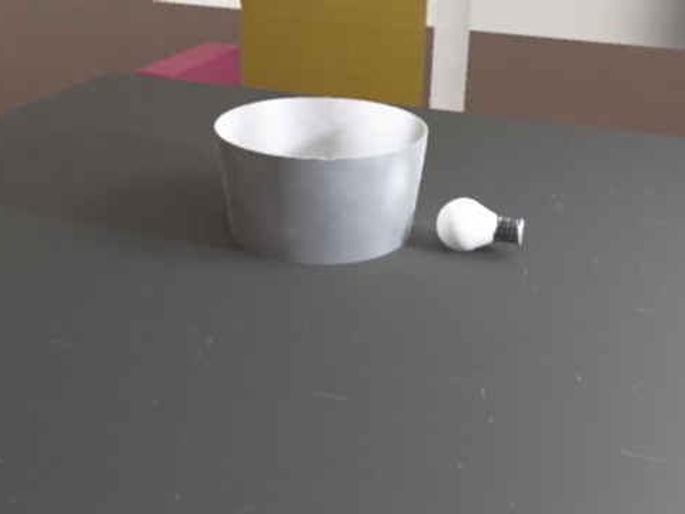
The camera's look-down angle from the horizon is 25 degrees.
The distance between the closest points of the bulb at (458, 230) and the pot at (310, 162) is 27 mm.
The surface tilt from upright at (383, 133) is 6 degrees.
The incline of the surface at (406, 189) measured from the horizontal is 83 degrees.
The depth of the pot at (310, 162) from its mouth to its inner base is 100 mm.
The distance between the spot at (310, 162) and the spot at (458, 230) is 160 mm.
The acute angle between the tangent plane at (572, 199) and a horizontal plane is 0 degrees.
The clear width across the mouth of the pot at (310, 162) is 201 mm.
